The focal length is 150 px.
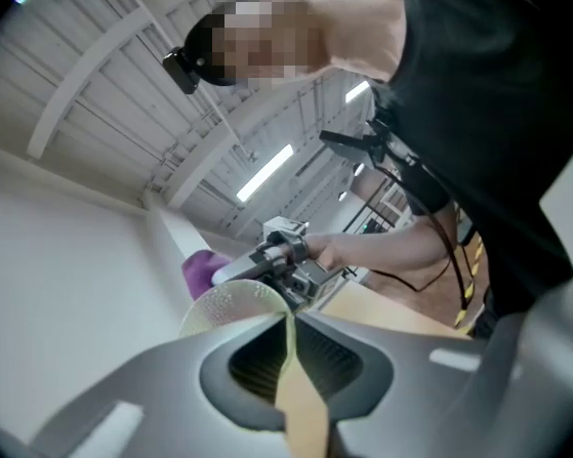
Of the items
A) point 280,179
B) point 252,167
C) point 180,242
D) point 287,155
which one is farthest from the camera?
point 280,179

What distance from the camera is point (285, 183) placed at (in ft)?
11.385

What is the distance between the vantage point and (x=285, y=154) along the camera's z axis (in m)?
2.218

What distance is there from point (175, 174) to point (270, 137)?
5.301 ft

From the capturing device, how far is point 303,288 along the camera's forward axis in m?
0.190

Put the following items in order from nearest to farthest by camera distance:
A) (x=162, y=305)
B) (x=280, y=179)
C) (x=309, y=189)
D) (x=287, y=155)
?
(x=162, y=305) < (x=287, y=155) < (x=280, y=179) < (x=309, y=189)

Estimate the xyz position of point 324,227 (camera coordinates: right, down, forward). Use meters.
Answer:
(1.122, -0.034, 4.482)

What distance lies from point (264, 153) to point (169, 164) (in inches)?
62.65

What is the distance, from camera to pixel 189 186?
1559 millimetres

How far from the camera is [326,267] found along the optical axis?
0.675 feet

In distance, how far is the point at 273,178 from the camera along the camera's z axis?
3.228m

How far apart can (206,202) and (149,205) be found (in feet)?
3.497

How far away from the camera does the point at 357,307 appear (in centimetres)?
46.3

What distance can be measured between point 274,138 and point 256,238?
2.582 meters

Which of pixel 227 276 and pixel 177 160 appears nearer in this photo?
pixel 227 276

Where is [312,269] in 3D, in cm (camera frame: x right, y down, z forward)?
(3.4, 5.4, 19.6)

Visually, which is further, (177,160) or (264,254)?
(177,160)

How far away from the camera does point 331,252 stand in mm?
221

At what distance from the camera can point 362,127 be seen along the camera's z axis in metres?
3.984

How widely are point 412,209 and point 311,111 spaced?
3.290m

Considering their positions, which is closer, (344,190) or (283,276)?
(283,276)

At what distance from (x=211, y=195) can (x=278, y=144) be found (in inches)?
59.44

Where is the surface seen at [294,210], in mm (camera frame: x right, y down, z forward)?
(229, -512, 4222)
